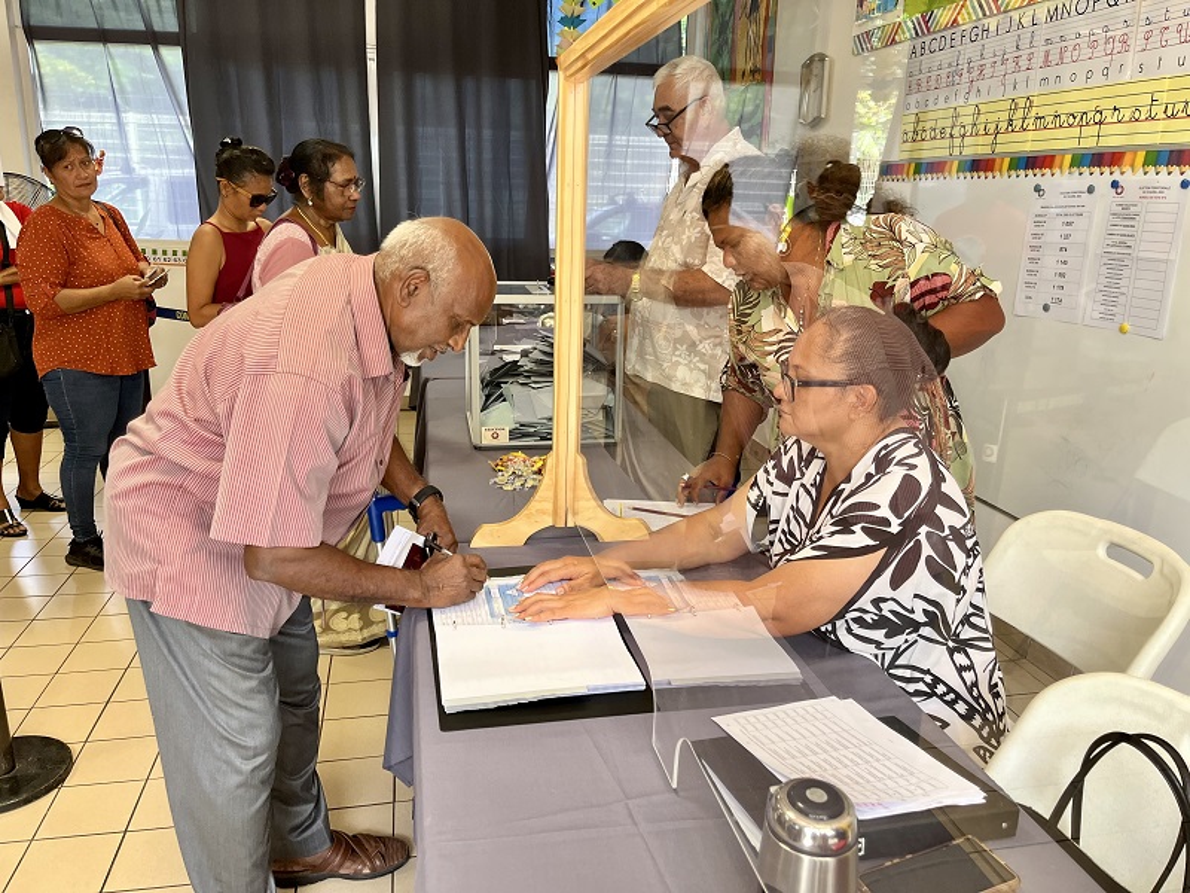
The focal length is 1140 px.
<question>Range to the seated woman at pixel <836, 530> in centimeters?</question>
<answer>195cm, roughly.</answer>
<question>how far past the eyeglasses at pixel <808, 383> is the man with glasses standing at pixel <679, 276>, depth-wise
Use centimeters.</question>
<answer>Just about 66cm.</answer>
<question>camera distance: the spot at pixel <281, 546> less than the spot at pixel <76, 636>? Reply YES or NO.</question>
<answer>YES</answer>
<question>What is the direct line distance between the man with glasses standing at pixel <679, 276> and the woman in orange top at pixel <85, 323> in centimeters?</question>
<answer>Straight line: 296cm.</answer>
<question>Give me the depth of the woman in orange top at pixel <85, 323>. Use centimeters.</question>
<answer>Around 447cm.</answer>
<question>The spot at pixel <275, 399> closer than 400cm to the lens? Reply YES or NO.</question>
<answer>YES</answer>
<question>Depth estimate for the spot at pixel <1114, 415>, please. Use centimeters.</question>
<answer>Approximately 175cm.</answer>
